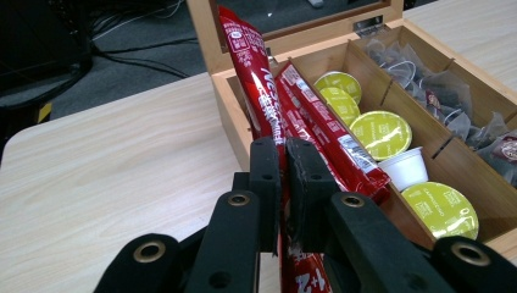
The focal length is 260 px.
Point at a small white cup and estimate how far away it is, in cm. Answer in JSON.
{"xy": [402, 167], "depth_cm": 20.8}
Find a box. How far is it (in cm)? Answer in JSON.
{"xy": [322, 45], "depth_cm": 27.3}
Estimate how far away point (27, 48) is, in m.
1.20
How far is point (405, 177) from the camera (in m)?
0.21
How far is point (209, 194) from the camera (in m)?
0.26
